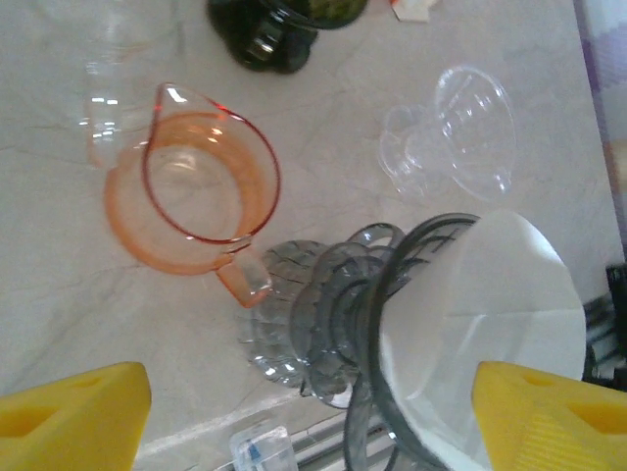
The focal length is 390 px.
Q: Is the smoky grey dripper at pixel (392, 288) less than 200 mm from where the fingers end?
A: yes
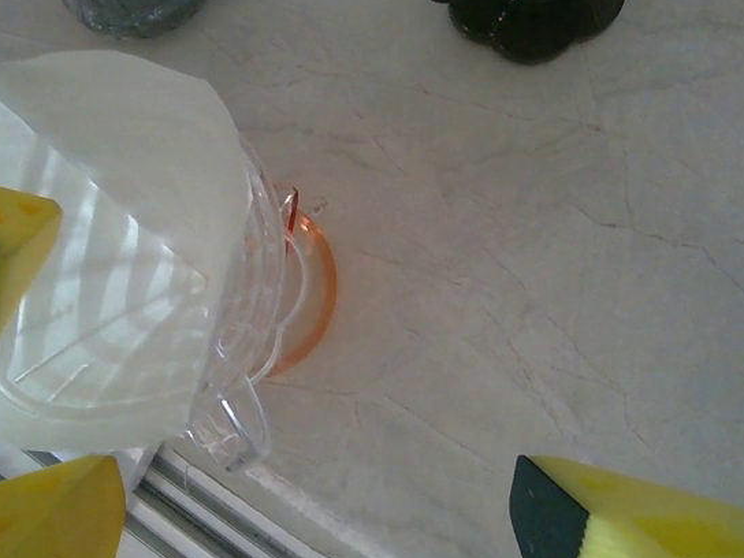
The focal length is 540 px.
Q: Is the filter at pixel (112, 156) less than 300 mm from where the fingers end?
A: yes
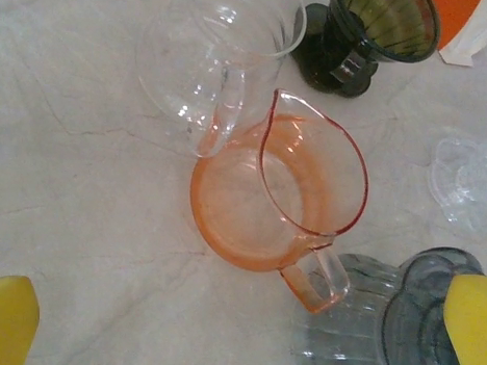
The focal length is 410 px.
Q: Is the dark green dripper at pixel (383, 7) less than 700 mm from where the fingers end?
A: yes
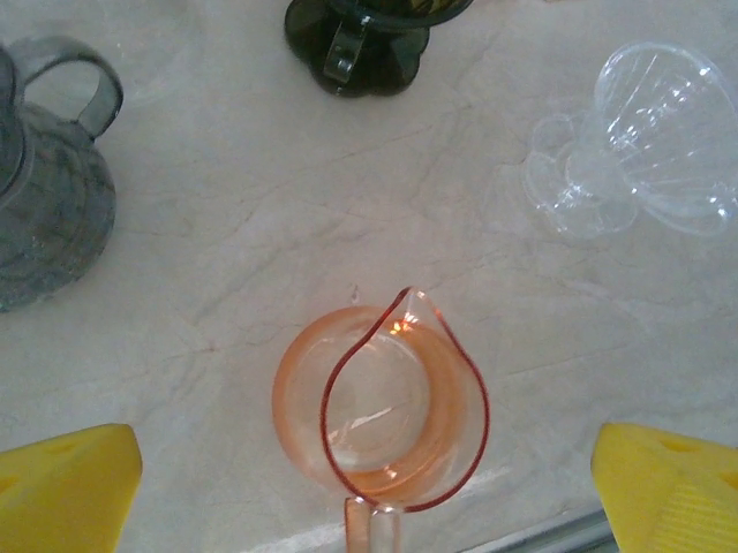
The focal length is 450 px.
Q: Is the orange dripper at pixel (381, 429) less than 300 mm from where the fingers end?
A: yes
